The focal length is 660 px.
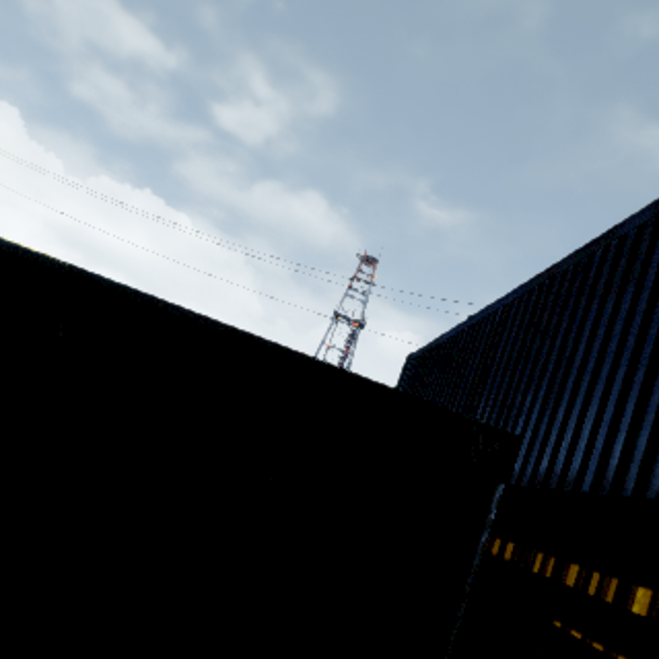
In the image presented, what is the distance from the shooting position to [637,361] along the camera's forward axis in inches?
207

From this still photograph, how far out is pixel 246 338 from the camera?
8.11 ft

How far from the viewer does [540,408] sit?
6704 millimetres

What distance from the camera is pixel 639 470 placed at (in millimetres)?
4558

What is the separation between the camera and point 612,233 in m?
6.69
